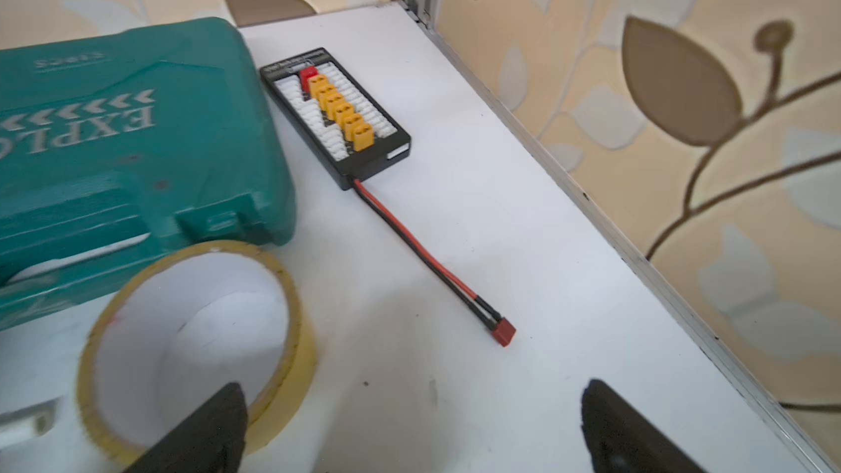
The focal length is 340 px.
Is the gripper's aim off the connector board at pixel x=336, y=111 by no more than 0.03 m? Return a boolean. False
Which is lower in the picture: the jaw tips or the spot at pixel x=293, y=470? The spot at pixel x=293, y=470
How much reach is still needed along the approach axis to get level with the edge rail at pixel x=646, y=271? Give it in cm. 16 cm
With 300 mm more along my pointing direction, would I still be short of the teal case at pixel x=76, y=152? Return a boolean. False
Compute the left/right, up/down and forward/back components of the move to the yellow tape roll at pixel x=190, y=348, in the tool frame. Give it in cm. Left by 12 cm; down by 6 cm; forward by 8 cm
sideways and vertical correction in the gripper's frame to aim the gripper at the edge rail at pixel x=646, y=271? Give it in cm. Right by 20 cm; down by 7 cm
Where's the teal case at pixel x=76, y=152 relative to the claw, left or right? Left
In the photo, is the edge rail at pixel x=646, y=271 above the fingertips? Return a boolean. True
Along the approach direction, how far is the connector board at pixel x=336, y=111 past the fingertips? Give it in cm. 22 cm
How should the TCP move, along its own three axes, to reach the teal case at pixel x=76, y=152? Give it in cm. Left by 19 cm; up by 3 cm; forward by 12 cm
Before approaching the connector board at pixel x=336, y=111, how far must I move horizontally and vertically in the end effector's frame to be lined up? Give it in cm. Left by 6 cm; up by 4 cm
